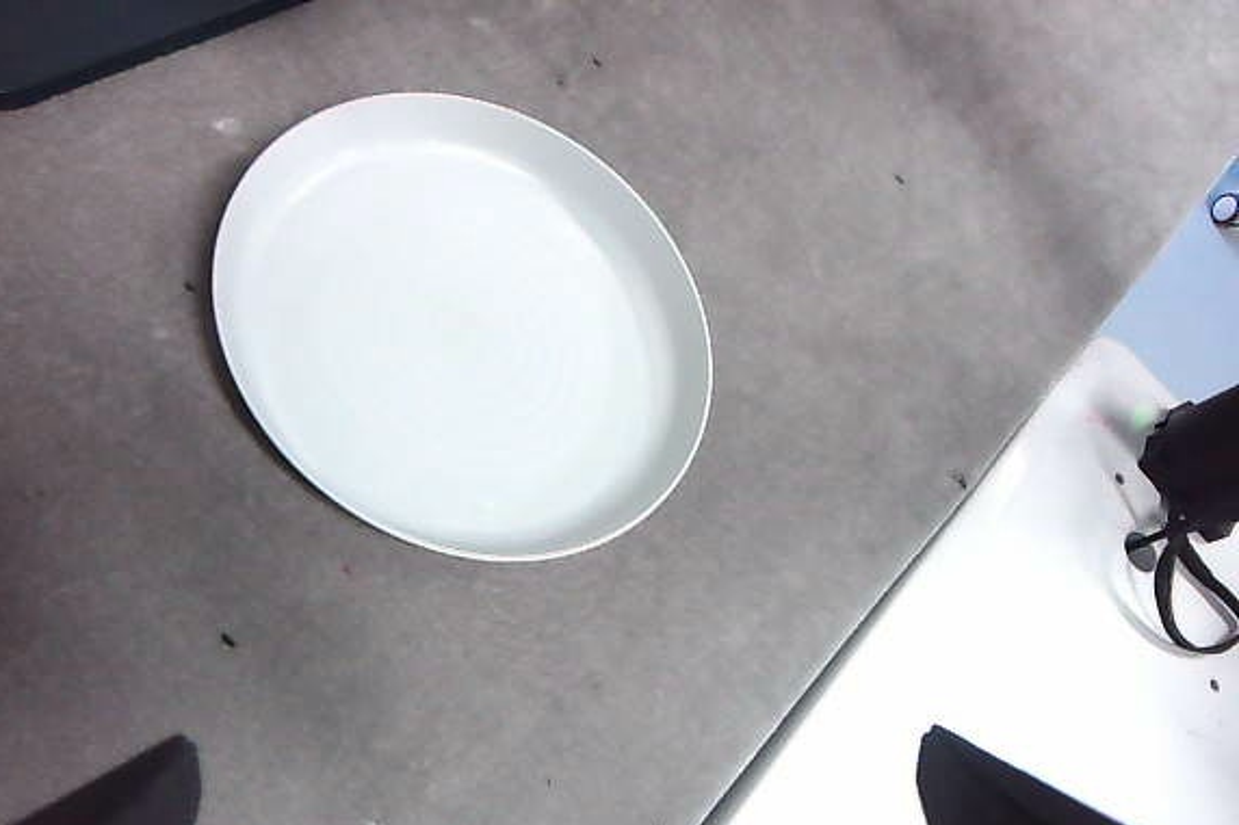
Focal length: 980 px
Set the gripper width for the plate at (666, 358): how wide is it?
189mm
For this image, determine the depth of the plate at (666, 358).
398mm
